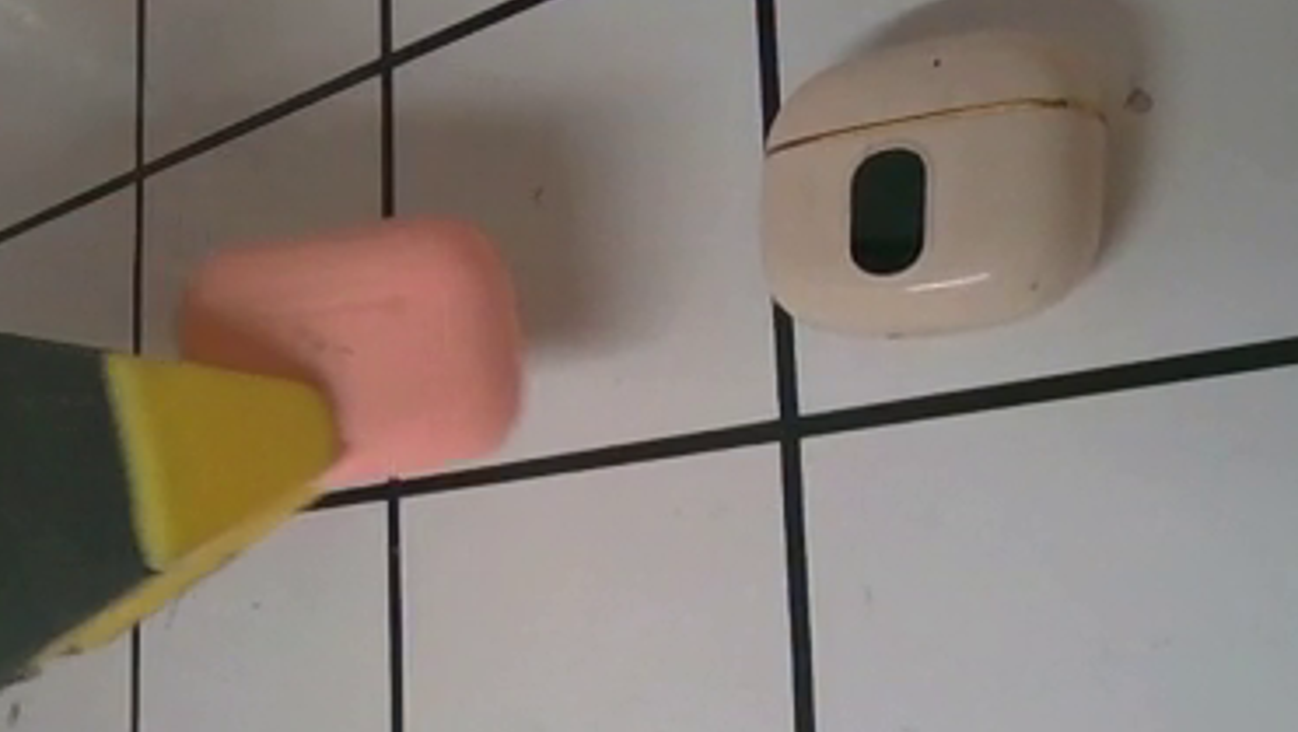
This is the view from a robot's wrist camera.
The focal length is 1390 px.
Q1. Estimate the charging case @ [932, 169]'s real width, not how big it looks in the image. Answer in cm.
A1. Somewhere near 5.1 cm.

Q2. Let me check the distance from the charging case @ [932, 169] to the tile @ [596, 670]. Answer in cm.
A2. Somewhere around 11.3 cm.

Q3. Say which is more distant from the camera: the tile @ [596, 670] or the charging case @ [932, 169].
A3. Farther: the tile

